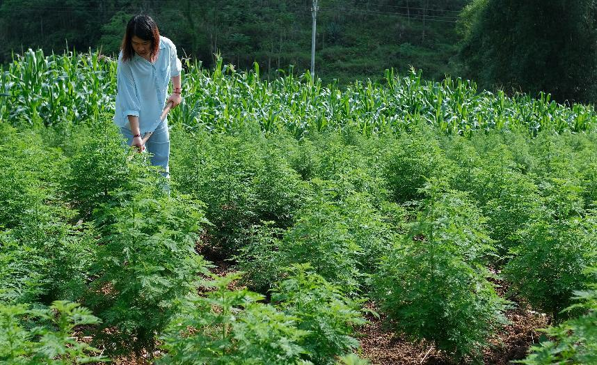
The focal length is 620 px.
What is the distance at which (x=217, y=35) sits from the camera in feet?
147

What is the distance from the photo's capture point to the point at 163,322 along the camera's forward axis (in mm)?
3783

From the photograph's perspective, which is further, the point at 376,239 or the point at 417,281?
the point at 376,239

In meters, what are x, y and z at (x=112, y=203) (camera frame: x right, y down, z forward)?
(-1.36, 0.15, 4.55)

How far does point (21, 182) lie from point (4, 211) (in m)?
0.29

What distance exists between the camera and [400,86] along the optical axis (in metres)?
15.4

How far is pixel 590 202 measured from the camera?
738cm

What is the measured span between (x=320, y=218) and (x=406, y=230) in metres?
1.10

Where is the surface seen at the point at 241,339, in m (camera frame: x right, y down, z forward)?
(-0.26, 0.72, 2.86)

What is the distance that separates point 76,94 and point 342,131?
4.53 m

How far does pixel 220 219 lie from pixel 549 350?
12.5 ft

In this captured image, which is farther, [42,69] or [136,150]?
[42,69]

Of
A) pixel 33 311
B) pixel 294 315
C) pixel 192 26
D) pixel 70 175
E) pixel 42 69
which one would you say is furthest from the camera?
pixel 192 26

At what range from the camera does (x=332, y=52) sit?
45.0 metres

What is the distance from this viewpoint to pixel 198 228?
4.28m

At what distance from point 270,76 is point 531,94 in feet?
52.3

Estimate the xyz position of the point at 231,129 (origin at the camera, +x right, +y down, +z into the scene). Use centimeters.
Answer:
(-109, -86, 1010)

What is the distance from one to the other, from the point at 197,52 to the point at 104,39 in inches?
259

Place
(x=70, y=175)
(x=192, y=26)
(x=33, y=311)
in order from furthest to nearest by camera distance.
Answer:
(x=192, y=26), (x=70, y=175), (x=33, y=311)

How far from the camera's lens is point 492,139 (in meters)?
11.3

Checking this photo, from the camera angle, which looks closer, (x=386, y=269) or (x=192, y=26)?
(x=386, y=269)

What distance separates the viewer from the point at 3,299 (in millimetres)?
3738

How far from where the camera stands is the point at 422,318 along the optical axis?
13.3ft
